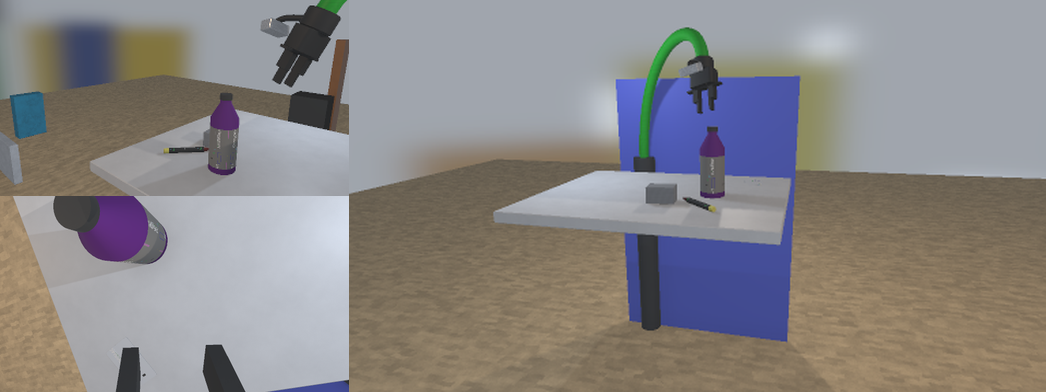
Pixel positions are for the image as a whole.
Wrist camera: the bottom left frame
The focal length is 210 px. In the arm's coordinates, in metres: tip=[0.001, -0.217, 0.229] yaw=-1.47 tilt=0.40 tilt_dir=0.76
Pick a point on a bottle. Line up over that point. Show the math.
Bottle: at (113, 227)
Going straight down, the gripper lands at: (193, 300)
Error right in the image ≈ -0.057 m
Error up in the image ≈ 0.083 m
Image right, in the arm's axes = (cos(yaw), sin(yaw)) = (cos(-1.47), sin(-1.47)) = (0.101, -0.995)
Image up, in the arm's axes = (-sin(yaw), cos(yaw)) = (0.995, 0.101)
Move = error right · image right + error up · image up = -0.057 · (0.101, -0.995) + 0.083 · (0.995, 0.101) = (0.077, 0.065) m
Goal = tip + move = (0.001, -0.217) + (0.077, 0.065) = (0.078, -0.152) m
Length of the move = √(0.077² + 0.065²) = 0.101 m
Already lined up (within 0.02 m)? 0.101 ≥ 0.02, so no
